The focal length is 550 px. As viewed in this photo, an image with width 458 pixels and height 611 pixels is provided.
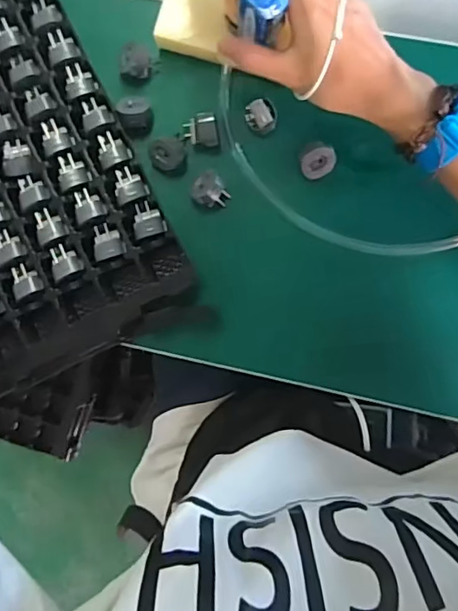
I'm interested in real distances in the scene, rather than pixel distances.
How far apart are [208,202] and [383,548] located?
0.273 metres

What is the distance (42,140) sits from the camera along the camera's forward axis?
0.436 metres

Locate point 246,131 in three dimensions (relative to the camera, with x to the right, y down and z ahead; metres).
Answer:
(0.014, -0.148, 0.443)

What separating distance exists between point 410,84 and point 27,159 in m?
0.301

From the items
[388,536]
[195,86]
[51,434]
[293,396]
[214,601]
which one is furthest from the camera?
[51,434]

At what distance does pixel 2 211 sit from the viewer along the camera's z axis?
1.456 feet

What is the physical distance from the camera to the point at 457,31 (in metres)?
0.457

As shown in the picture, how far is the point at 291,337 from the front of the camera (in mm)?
468

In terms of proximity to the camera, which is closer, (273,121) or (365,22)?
(365,22)

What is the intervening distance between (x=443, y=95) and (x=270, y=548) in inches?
11.61

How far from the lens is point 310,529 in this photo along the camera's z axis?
1.004 feet

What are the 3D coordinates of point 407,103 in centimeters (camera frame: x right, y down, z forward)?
(11.7, -13.6, 35.4)

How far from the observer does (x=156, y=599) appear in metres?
0.263

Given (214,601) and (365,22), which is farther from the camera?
(365,22)

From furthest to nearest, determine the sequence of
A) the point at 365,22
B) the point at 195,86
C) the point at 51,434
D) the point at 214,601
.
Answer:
1. the point at 51,434
2. the point at 195,86
3. the point at 365,22
4. the point at 214,601

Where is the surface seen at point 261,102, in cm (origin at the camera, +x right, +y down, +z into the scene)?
(2.5, -16.4, 42.3)

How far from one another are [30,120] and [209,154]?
15.2 centimetres

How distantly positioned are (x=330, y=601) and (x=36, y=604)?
0.563 ft

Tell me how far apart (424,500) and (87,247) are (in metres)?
0.296

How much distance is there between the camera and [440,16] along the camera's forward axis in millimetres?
461

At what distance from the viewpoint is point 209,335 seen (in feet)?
1.527

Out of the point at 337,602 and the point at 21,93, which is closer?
the point at 337,602

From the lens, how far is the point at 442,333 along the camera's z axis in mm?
440
